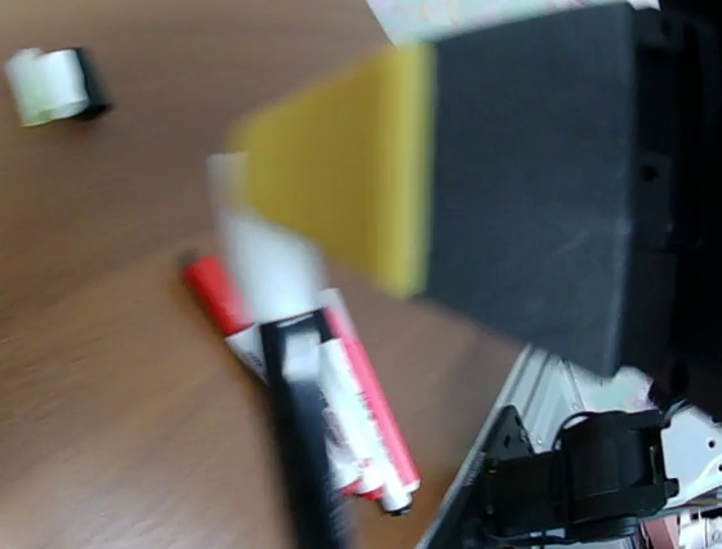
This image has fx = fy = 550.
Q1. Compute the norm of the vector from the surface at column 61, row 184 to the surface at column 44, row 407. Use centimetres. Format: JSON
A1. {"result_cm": 9.7}

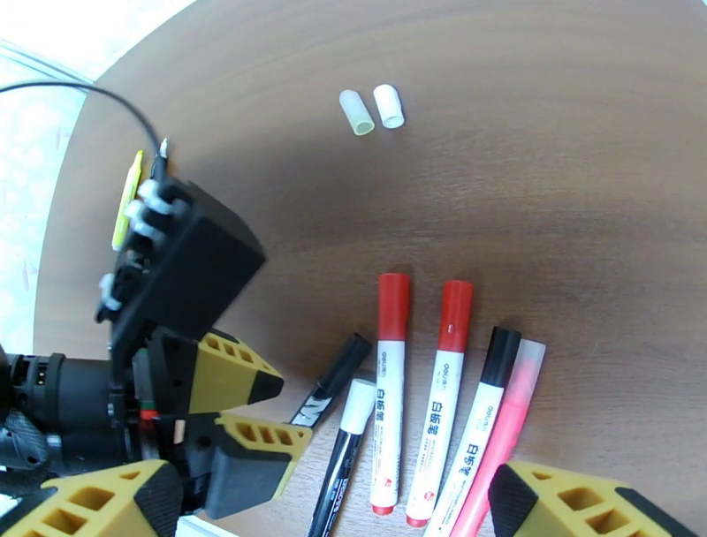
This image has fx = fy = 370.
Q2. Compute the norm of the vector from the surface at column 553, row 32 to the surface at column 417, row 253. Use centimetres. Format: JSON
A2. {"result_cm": 21.3}

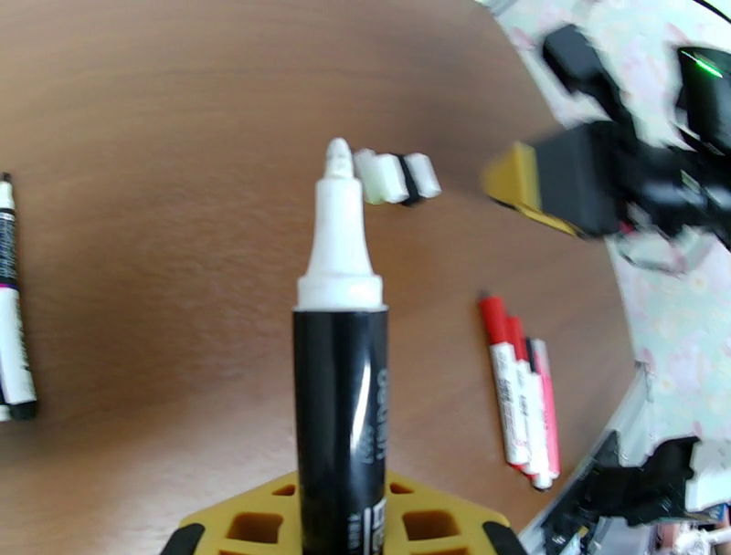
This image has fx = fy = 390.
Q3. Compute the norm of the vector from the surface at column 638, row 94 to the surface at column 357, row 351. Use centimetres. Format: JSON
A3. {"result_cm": 69.1}

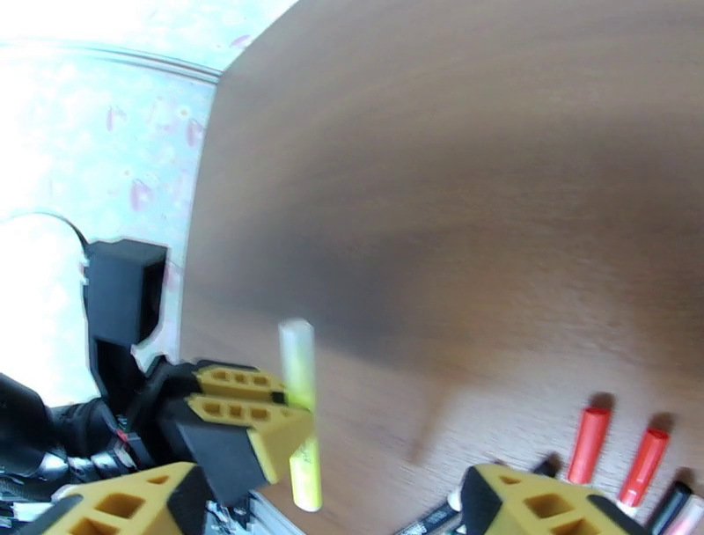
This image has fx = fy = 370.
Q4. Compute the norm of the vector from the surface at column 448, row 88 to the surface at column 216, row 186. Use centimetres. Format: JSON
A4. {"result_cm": 44.1}

